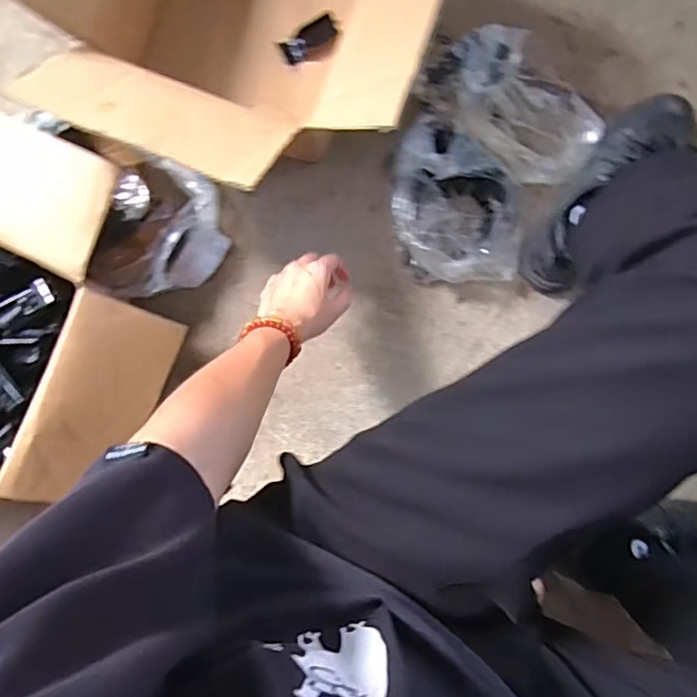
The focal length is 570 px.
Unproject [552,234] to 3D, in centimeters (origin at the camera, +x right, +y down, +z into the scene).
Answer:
(23.4, -13.1, 65.4)

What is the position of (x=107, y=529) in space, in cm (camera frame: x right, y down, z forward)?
(-10.4, 7.8, 24.2)

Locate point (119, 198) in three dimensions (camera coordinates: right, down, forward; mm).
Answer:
(-322, -210, 792)

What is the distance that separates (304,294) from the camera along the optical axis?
22.73 inches

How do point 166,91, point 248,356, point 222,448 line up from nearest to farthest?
point 222,448
point 248,356
point 166,91

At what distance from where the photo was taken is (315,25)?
755 mm

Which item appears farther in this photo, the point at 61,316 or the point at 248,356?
the point at 61,316

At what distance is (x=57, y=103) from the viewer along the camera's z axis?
1.774 feet

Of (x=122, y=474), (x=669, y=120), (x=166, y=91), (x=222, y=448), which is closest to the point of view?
(x=122, y=474)

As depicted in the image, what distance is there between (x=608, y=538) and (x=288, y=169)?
60.3 cm

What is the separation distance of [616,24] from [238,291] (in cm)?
60.8

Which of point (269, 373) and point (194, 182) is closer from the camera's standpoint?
point (269, 373)

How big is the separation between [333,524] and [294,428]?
41.0cm

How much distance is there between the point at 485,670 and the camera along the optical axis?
0.331 m

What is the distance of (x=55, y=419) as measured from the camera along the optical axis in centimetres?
66.0

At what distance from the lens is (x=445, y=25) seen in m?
0.753

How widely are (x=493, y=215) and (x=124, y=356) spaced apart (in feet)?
1.634

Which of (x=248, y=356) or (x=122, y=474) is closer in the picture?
(x=122, y=474)

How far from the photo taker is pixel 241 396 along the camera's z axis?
425 millimetres

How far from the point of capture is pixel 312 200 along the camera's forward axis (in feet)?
2.529

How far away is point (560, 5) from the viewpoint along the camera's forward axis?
0.777 metres

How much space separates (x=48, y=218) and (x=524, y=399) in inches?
22.90

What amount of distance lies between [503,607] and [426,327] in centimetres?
44.2
